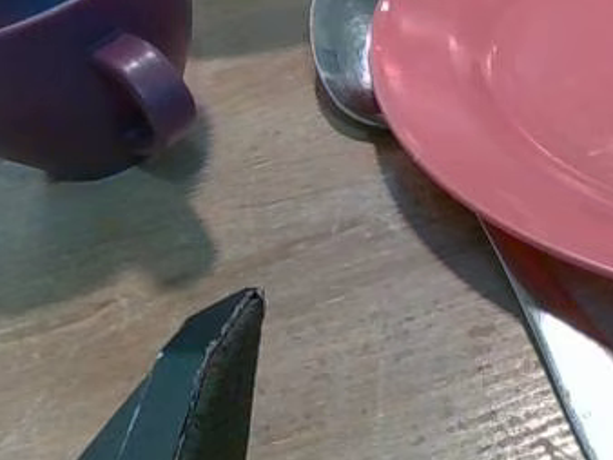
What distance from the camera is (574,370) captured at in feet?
0.499

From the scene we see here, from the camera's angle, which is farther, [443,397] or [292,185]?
[292,185]

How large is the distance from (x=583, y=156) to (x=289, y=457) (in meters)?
0.104

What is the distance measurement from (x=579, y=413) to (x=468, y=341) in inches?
1.15

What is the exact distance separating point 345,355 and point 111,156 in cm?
10.0

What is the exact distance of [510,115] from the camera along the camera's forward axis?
20.2 cm

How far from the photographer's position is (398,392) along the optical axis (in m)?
0.161

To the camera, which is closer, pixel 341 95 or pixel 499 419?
pixel 499 419

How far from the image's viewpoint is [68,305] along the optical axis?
8.18 inches

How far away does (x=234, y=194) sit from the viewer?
0.220 metres

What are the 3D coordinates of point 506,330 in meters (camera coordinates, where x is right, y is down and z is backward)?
(0.045, 0.022, -0.164)

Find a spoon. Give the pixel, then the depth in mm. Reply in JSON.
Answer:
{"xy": [347, 44], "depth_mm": 231}

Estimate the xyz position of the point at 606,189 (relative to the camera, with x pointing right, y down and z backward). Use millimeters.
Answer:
(73, -10, -173)

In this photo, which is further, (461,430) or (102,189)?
(102,189)

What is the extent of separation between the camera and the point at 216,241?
8.24 inches

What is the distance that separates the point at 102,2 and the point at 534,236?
116 millimetres

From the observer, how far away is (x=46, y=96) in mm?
194

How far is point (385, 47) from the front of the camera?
219 millimetres
